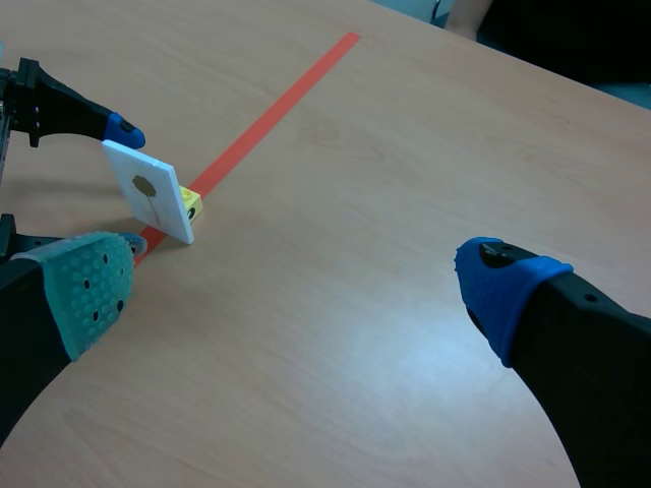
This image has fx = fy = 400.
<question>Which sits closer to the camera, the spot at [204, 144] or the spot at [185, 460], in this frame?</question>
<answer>The spot at [185, 460].</answer>
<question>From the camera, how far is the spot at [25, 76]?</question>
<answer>27 cm.</answer>
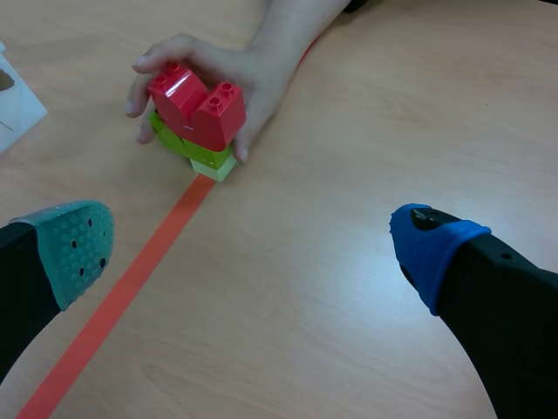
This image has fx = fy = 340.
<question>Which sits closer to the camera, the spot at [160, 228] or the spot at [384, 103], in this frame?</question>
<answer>The spot at [160, 228].</answer>
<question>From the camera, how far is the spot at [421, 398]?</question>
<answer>24 cm.</answer>
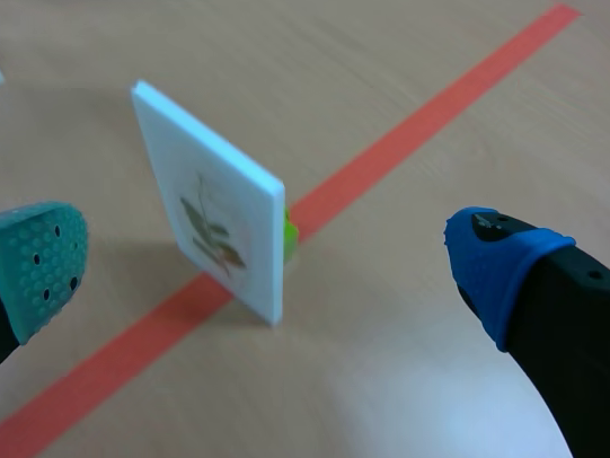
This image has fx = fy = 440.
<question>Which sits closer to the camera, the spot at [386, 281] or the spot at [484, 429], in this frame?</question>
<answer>The spot at [484, 429].</answer>
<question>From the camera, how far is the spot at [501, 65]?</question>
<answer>31 cm.</answer>
